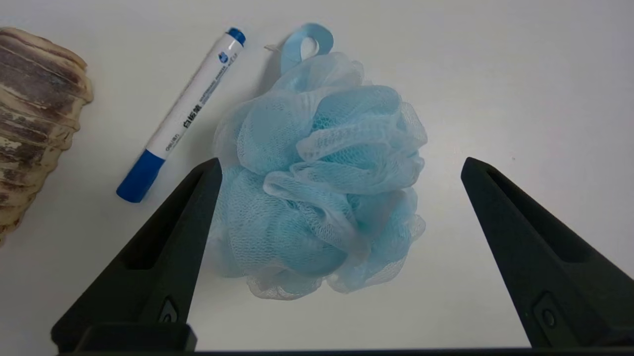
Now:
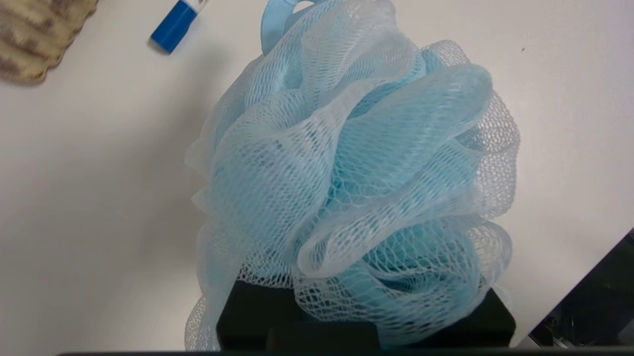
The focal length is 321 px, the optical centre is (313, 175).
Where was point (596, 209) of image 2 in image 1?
hidden
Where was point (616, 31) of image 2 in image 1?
[605, 130]
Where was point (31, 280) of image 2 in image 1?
out of view
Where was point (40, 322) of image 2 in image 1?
out of view
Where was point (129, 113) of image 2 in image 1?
[100, 259]
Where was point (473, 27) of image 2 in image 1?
[459, 138]
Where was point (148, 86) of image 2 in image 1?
[119, 228]
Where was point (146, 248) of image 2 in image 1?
out of view
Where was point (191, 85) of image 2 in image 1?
hidden
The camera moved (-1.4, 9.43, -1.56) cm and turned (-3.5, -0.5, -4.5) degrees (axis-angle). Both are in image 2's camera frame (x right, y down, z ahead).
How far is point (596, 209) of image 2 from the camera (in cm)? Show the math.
Match in image 1: hidden, so can't triangulate
Depth ≈ 29.7 cm
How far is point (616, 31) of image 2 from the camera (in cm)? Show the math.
Match in image 1: (605, 130)
Lens distortion: small
Corrected for the turn = (605, 130) rotated by (3.5, 0.5, 4.5) degrees = (616, 133)
Parallax in y = 133 - 31 = 102 px
Pixels from centre = 133 - 175 = -42 px
Depth = (focal length × move down - pixels from centre × move ahead) / parallax = (321 × 9.43 - (-42) × (-1.56)) / 102 = (3027.03 - 65.52) / 102 = 2961.51 / 102 = 29.0 cm
